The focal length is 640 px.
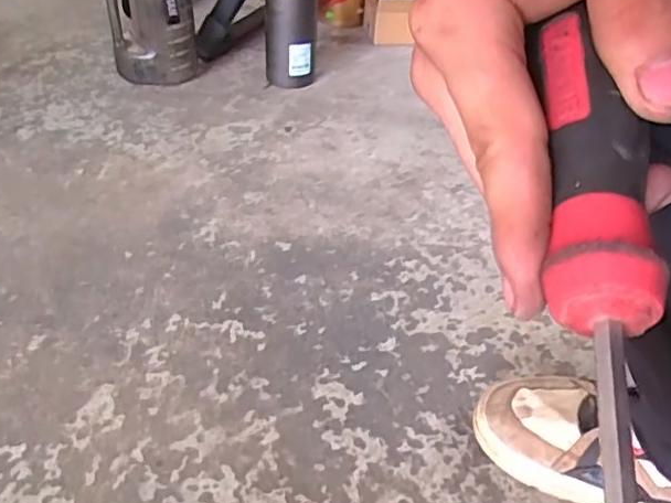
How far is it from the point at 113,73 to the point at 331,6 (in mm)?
584

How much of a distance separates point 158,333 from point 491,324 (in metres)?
0.335

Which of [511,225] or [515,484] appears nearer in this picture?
[511,225]

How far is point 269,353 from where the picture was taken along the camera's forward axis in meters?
0.623

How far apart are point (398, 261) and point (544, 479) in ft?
1.001

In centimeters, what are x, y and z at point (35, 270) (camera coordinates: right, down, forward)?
(-32.2, 2.0, 70.2)

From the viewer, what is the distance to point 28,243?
0.745 m

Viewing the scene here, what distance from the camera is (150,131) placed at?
0.962 metres

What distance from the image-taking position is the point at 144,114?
39.36 inches

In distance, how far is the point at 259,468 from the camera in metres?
0.522

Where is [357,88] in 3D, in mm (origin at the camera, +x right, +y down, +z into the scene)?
(40, -297, 1163)

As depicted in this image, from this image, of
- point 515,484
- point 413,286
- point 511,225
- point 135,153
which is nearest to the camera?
point 511,225

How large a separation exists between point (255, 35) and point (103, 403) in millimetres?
956

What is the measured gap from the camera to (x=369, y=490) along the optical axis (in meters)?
0.512

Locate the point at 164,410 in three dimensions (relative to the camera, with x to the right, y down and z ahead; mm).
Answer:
(-146, 136, 564)

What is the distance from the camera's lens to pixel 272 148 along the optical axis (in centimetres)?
95.7

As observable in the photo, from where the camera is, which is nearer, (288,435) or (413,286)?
(288,435)

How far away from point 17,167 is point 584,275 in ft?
2.855

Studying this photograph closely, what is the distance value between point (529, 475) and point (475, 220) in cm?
38.0

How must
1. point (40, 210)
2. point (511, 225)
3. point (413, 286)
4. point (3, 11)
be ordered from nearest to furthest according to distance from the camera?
point (511, 225) < point (413, 286) < point (40, 210) < point (3, 11)

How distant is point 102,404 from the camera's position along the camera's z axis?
1.861 feet

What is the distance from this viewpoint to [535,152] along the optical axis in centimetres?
15.3

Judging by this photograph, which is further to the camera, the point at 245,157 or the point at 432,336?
the point at 245,157
